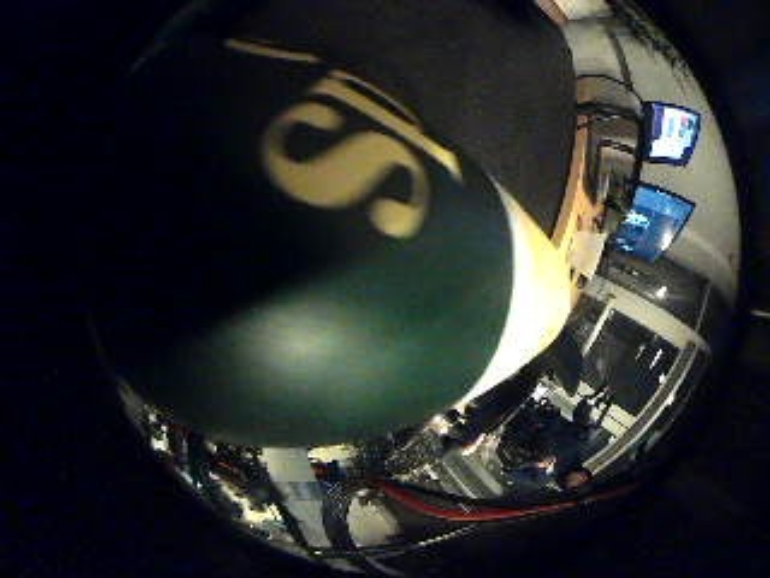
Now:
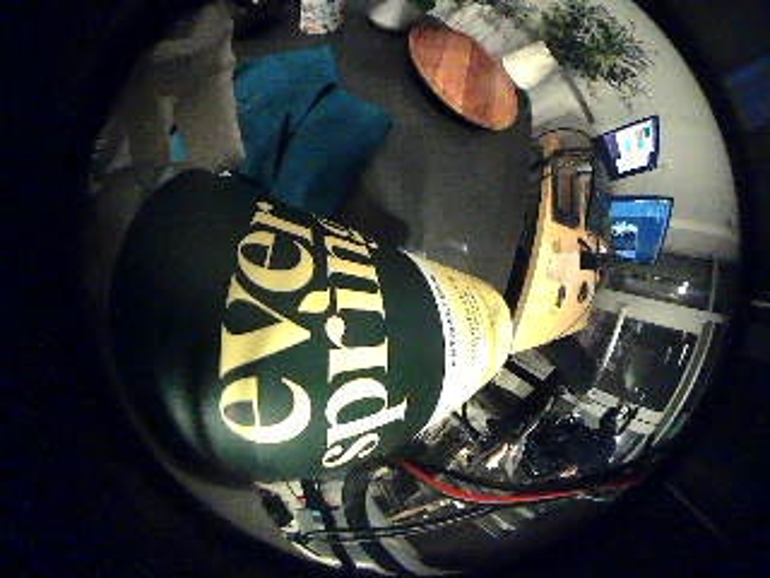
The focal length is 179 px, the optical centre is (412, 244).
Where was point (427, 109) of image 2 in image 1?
out of view
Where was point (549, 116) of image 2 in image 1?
[585, 68]
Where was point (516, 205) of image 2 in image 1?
[561, 145]
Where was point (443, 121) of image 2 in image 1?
out of view
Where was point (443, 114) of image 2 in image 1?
out of view
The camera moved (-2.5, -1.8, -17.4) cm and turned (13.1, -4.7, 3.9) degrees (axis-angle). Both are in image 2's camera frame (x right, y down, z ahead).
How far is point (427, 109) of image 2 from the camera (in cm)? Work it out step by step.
Same point in image 1: out of view, so can't triangulate
Depth by eye ≈ 25.4 cm
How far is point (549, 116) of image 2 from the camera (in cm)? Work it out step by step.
Same point in image 1: (585, 68)
Lens distortion: too large to triangulate
Depth by eye ≈ 46.0 cm
